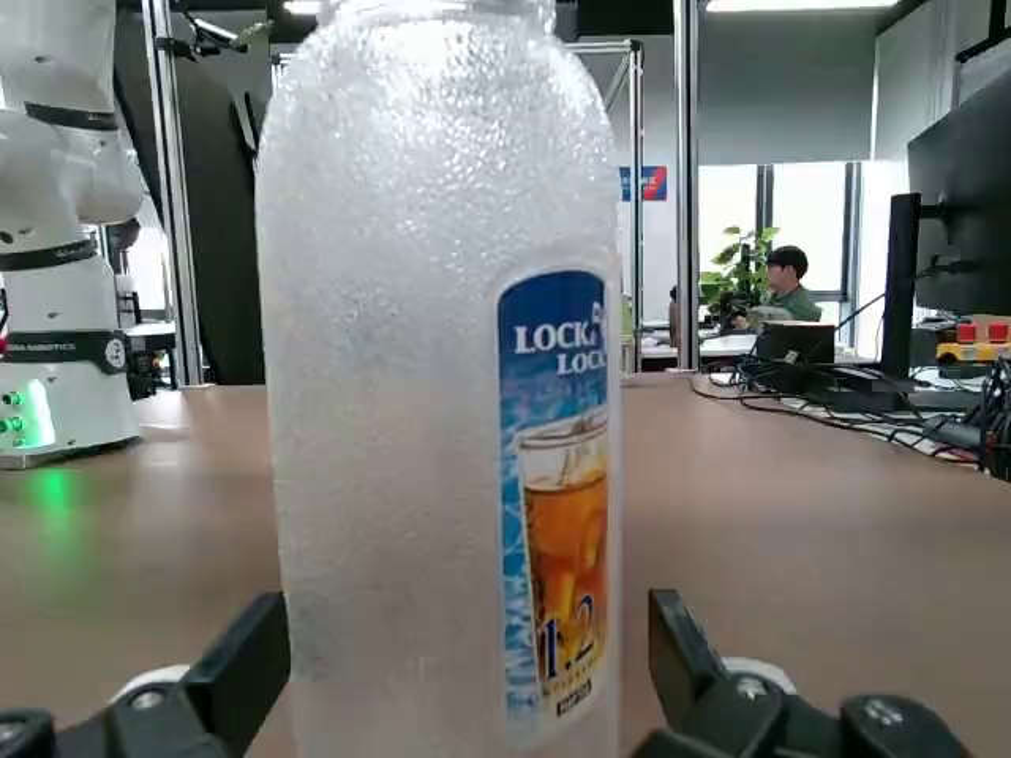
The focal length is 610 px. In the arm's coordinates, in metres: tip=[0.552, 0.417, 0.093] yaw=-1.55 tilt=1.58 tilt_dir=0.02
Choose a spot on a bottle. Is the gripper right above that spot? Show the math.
Bottle: at (443, 379)
Spot straight below the gripper: below the picture
Offset right in the picture ≈ -0.004 m
Offset up in the picture ≈ -0.029 m (measured parallel to the ground, though from here the point appears above the landing spot)
Picture right, in the arm's axes = (cos(yaw), sin(yaw)) = (cos(-1.55), sin(-1.55)) = (0.021, -1.000)
Picture up, in the arm's axes = (-sin(yaw), cos(yaw)) = (1.000, 0.021)
Move = offset right × picture right + offset up × picture up = -0.004 × (0.021, -1.000) + (-0.029) × (1.000, 0.021) = (-0.029, 0.003) m
Goal = tip + move = (0.552, 0.417) + (-0.029, 0.003) = (0.523, 0.420) m
Distance to move = √((-0.029)² + 0.003²) = 0.029 m
Lined up (within 0.02 m)? 0.029 ≥ 0.02, so no
